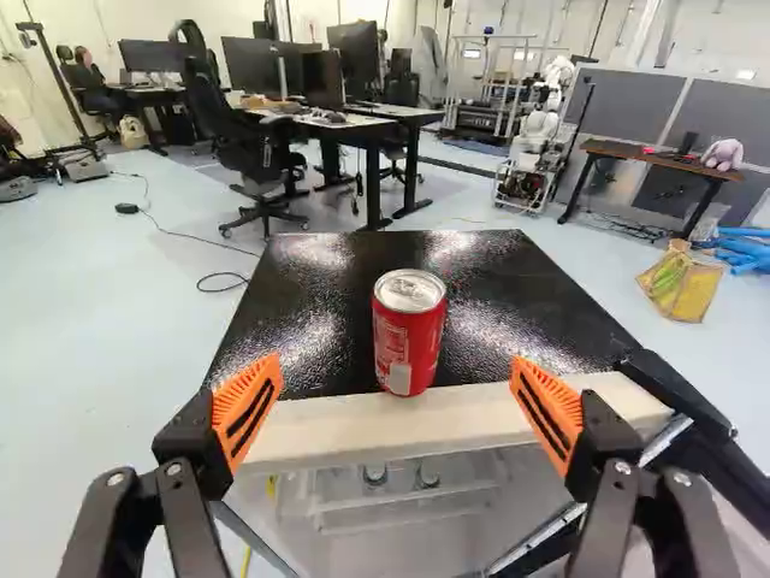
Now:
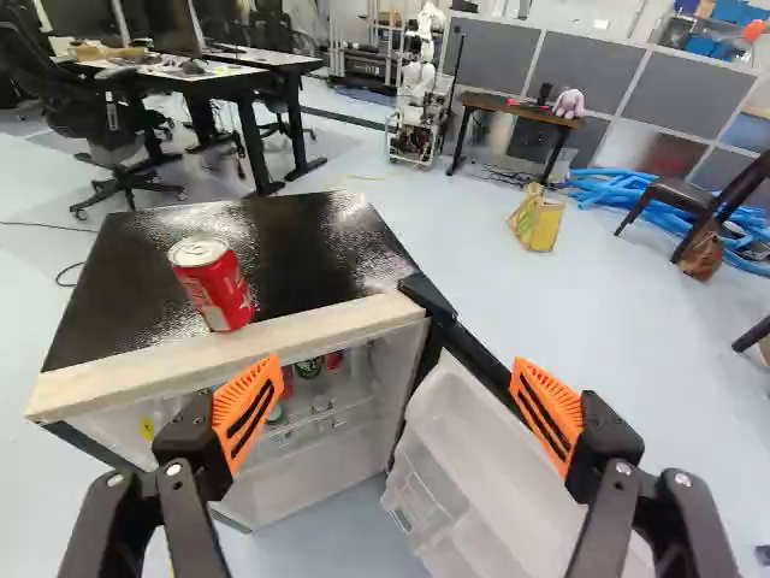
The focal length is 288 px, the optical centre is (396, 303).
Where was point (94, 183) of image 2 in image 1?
[240, 209]
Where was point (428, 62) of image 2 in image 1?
[554, 110]
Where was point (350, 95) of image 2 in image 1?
[457, 145]
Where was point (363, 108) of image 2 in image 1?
[469, 157]
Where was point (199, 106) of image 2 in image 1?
[330, 152]
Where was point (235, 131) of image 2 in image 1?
[358, 173]
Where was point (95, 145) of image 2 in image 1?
[249, 178]
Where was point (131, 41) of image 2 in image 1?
[287, 97]
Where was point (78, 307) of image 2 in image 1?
[238, 330]
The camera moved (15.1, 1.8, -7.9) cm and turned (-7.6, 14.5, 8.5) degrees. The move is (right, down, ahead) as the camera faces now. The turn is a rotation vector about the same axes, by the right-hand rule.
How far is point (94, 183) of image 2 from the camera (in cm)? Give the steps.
In image 1: (240, 209)
Lens distortion: too large to triangulate
Estimated depth ≈ 190.4 cm
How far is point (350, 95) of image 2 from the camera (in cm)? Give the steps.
In image 1: (457, 145)
Lens distortion: small
Corrected for the turn = (457, 145) rotated by (7.6, -14.5, -8.5) degrees = (357, 91)
Parallax in x = 357 − 350 = 7 px, too small to triangulate
Estimated depth ≈ 475.5 cm
